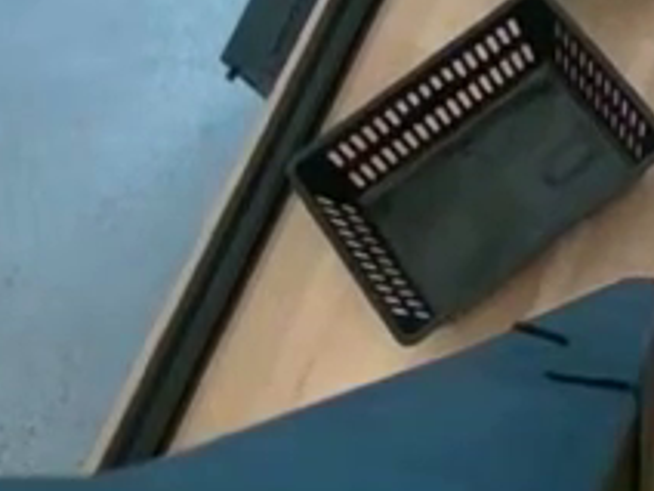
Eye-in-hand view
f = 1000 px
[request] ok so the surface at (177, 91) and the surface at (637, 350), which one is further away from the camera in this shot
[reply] surface at (177, 91)
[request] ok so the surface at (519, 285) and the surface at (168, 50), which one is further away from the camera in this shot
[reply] surface at (168, 50)
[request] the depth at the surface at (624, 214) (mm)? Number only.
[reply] 492
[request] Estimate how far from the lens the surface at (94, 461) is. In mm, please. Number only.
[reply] 550
